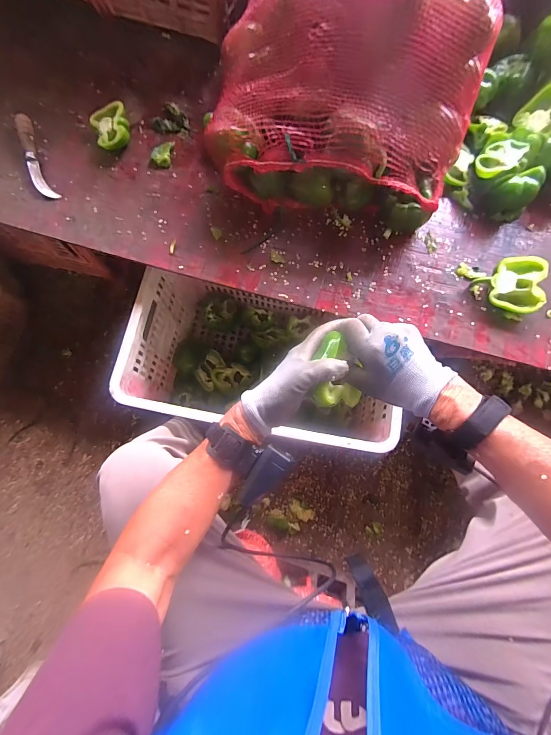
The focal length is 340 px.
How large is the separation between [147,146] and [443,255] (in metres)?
0.601

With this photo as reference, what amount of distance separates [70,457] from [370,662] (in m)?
0.900

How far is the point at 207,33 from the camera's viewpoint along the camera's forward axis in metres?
0.703

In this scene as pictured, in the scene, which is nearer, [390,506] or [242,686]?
[242,686]

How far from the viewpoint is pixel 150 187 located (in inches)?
24.72

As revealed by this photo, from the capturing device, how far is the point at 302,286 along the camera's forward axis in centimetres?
57.8

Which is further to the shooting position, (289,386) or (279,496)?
(279,496)

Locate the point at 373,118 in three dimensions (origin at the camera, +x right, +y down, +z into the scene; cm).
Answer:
(13.8, -35.0, 46.9)

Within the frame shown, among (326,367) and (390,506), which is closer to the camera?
(326,367)

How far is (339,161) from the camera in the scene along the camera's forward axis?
1.618 feet

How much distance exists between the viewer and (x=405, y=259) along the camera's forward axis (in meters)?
0.598

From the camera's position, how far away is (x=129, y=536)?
34.2 cm

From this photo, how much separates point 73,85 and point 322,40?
22.07 inches

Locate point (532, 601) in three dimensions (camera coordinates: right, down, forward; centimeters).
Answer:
(32.6, 29.7, 43.0)

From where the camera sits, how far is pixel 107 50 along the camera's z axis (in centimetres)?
72.5

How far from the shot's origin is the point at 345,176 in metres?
0.548

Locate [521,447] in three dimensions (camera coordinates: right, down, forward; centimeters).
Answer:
(23.7, 7.6, 32.4)

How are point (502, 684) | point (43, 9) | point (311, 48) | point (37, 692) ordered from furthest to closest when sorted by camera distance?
point (43, 9) > point (311, 48) > point (502, 684) > point (37, 692)

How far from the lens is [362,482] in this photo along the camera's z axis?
2.821 ft

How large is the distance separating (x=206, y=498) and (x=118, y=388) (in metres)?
0.344

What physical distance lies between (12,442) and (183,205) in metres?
0.825

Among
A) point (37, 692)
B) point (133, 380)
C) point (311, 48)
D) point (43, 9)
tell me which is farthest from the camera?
point (43, 9)

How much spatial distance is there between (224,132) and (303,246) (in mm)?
209
